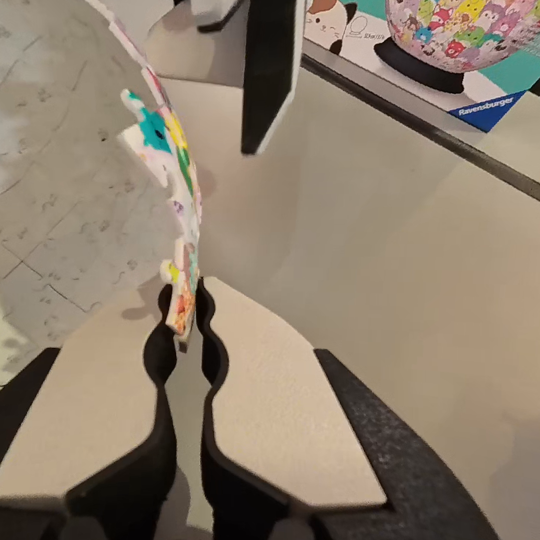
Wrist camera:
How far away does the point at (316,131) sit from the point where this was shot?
Around 32.7cm.
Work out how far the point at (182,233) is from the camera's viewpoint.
The point at (182,233) sits about 10.1cm away.
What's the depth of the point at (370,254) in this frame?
Around 26.5cm.
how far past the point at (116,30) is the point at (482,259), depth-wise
Estimated 19.1cm.
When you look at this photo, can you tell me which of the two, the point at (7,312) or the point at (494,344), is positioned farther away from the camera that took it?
That would be the point at (494,344).
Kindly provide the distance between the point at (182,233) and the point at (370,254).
About 18.3cm.
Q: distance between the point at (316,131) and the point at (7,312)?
25.9cm or so.
